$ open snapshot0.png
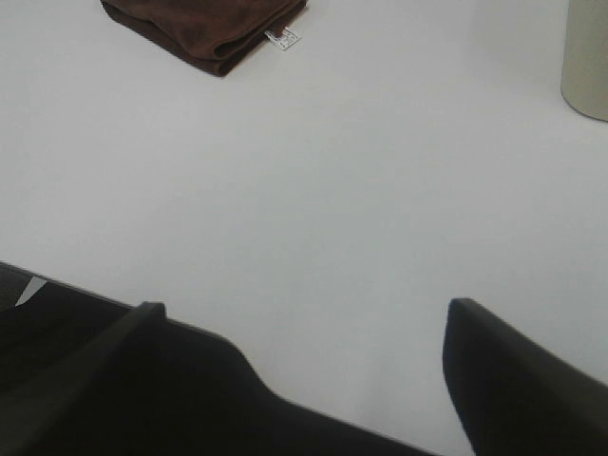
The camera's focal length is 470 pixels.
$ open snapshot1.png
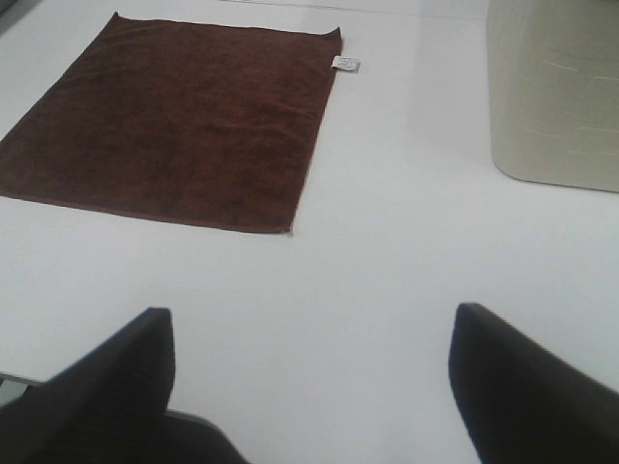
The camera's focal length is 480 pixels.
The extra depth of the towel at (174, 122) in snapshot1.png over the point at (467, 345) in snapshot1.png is 43.8 cm.
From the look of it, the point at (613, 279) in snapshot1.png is 40.5 cm from the camera.
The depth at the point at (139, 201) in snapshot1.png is 47.3 cm.
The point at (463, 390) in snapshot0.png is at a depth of 11.0 cm.
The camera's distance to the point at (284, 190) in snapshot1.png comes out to 47.9 cm.
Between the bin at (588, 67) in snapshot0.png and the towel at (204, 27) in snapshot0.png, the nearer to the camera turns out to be the bin.
